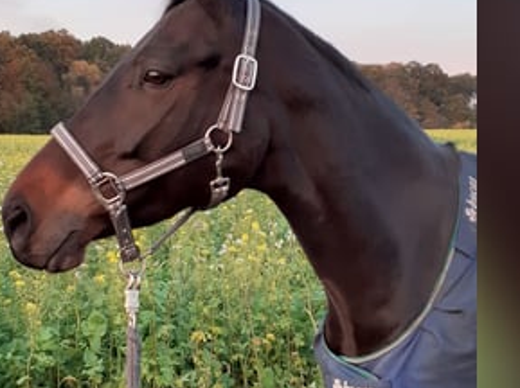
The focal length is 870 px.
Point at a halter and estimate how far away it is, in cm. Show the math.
Pixel: (180, 157)
Edge pixels: (108, 211), (256, 67)
Size in the image = √((256 − 108)² + (211 − 67)²) = 206 px
True size ≈ 39.4 cm
Depth = focal length × true size / size in the image = 870 × 39.4 / 206 = 166.4 cm
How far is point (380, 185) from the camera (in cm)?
174.0
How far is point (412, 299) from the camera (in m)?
1.723
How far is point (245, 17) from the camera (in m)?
1.668
